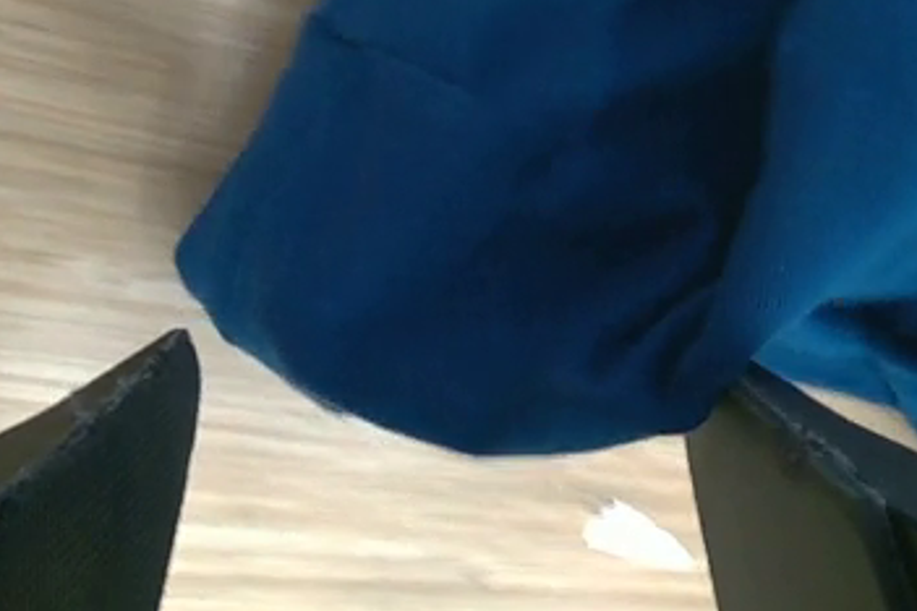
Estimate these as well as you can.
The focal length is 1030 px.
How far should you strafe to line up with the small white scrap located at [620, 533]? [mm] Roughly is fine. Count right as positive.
+39
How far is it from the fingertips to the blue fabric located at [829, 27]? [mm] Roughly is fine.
77
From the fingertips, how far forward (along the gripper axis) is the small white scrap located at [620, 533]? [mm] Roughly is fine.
21
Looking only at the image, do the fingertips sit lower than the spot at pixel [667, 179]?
yes
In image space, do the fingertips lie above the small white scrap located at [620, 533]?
yes
